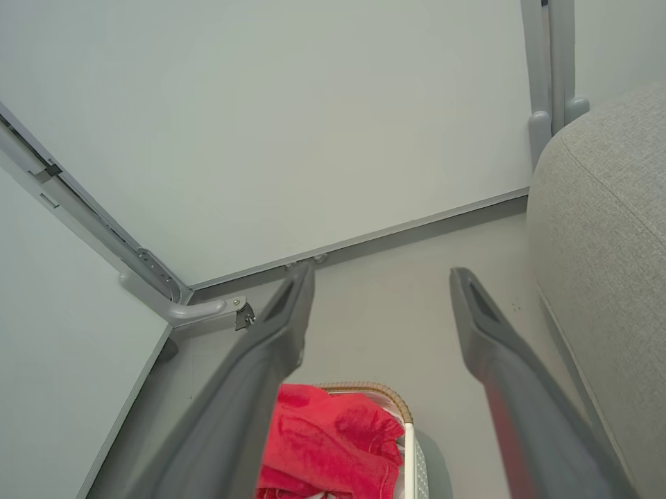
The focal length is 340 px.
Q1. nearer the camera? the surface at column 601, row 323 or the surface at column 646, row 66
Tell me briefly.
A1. the surface at column 601, row 323

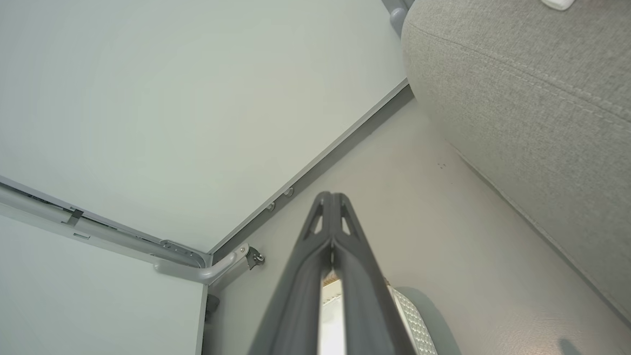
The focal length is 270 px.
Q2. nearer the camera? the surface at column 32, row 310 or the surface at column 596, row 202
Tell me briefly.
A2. the surface at column 596, row 202

